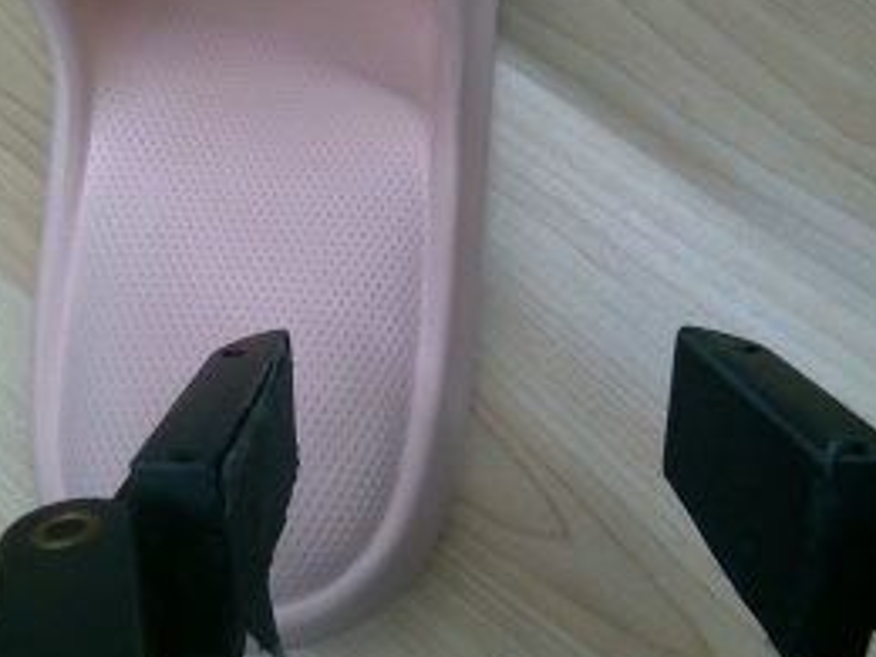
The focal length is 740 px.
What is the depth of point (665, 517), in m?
0.162
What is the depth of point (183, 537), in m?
0.060
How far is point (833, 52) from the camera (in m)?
0.186
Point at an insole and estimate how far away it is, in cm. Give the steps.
Pixel: (251, 230)
Edges: (38, 288), (480, 288)
Size in the image = 480 - 38 = 442 px
True size ≈ 8.9 cm
Depth = focal length × true size / size in the image = 740 × 8.9 / 442 = 14.9 cm
